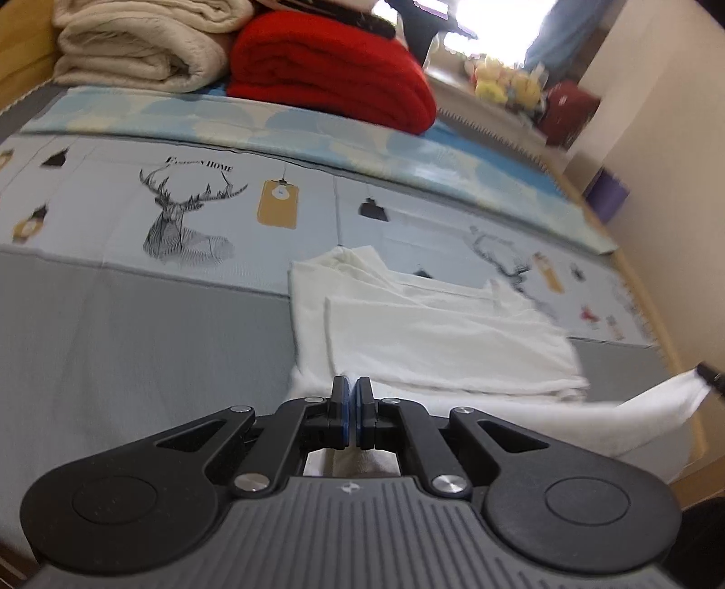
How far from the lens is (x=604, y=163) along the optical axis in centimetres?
133.0

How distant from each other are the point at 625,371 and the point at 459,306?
51.1cm

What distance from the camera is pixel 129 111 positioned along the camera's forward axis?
53.6 centimetres

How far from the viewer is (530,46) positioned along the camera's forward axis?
4.458 feet

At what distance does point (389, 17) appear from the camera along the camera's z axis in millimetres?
696

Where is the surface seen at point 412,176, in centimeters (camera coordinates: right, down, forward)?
(12.8, -27.3, 69.2)

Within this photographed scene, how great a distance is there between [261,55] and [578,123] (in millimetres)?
1446

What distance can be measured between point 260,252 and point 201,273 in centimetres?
8.6

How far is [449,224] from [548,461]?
0.639m

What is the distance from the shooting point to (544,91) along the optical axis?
1.305 metres

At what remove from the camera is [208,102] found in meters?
0.656

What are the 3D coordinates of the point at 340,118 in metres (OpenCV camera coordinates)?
(-0.033, -0.468, 0.774)

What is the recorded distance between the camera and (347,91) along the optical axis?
2.421 feet

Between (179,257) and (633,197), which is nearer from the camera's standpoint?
(179,257)

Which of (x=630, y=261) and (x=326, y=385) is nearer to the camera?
(x=326, y=385)

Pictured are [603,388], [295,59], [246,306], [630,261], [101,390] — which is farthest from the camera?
[630,261]

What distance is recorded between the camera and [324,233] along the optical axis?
0.499 meters

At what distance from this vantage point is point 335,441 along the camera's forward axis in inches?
3.97

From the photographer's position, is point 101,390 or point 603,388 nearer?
point 101,390

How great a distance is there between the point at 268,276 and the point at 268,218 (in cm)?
11.5

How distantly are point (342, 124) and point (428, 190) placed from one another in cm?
27.7

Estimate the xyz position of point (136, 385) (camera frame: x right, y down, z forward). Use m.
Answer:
(-0.208, 0.081, 0.270)

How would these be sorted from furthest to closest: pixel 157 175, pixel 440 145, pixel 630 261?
pixel 630 261
pixel 440 145
pixel 157 175
